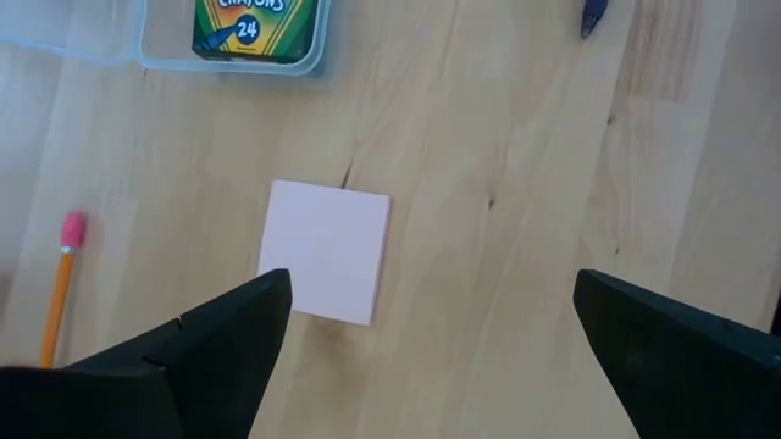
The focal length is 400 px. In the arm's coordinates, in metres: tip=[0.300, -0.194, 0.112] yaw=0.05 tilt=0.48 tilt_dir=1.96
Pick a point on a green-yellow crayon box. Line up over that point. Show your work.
Green-yellow crayon box: at (248, 29)
Going straight down, the gripper lands at: (448, 278)
Error right in the image ≈ -0.108 m
Error up in the image ≈ 0.141 m
Image right, in the arm's axes = (cos(yaw), sin(yaw)) = (cos(0.05), sin(0.05)) = (0.999, 0.050)
Image up, in the arm's axes = (-sin(yaw), cos(yaw)) = (-0.050, 0.999)
Move = error right · image right + error up · image up = -0.108 · (0.999, 0.050) + 0.141 · (-0.050, 0.999) = (-0.115, 0.135) m
New position = tip + move = (0.300, -0.194) + (-0.115, 0.135) = (0.185, -0.059) m
Length of the move = √((-0.115)² + 0.135²) = 0.177 m
Lined up before the move (within 0.02 m)? 0.177 ≥ 0.02, so no
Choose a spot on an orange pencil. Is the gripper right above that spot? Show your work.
Orange pencil: at (71, 237)
Going straight down, the gripper lands at: (448, 278)
Error right in the image ≈ -0.266 m
Error up in the image ≈ 0.027 m
Image right, in the arm's axes = (cos(yaw), sin(yaw)) = (cos(0.05), sin(0.05)) = (0.999, 0.050)
Image up, in the arm's axes = (-sin(yaw), cos(yaw)) = (-0.050, 0.999)
Move = error right · image right + error up · image up = -0.266 · (0.999, 0.050) + 0.027 · (-0.050, 0.999) = (-0.267, 0.014) m
New position = tip + move = (0.300, -0.194) + (-0.267, 0.014) = (0.033, -0.180) m
Length of the move = √((-0.267)² + 0.014²) = 0.267 m
Lined up (within 0.02 m)? 0.267 ≥ 0.02, so no
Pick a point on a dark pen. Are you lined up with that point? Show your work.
Dark pen: at (590, 17)
Going straight down, the gripper lands at: (448, 278)
Error right in the image ≈ 0.081 m
Error up in the image ≈ 0.142 m
Image right, in the arm's axes = (cos(yaw), sin(yaw)) = (cos(0.05), sin(0.05)) = (0.999, 0.050)
Image up, in the arm's axes = (-sin(yaw), cos(yaw)) = (-0.050, 0.999)
Move = error right · image right + error up · image up = 0.081 · (0.999, 0.050) + 0.142 · (-0.050, 0.999) = (0.074, 0.146) m
New position = tip + move = (0.300, -0.194) + (0.074, 0.146) = (0.374, -0.048) m
Length of the move = √(0.074² + 0.146²) = 0.164 m
Lined up (within 0.02 m)? 0.164 ≥ 0.02, so no
